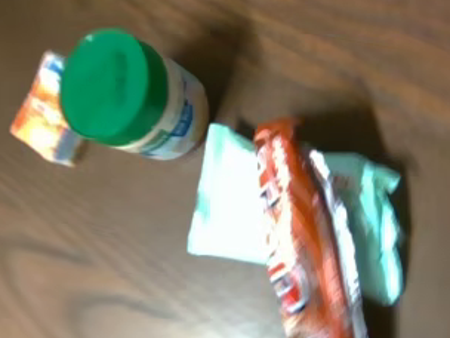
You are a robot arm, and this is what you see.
1. Could a parallel gripper set to 10cm close around the green-lidded jar?
yes
2. what length is the green-lidded jar
Give it in centimetres. Number only.
9.7
3. Guess how far the green-lidded jar is from the lens. Give it in centimetres. Number only.
26.5
4. What is the depth value of the teal packet? Give it in centimetres. Number only.
30.0
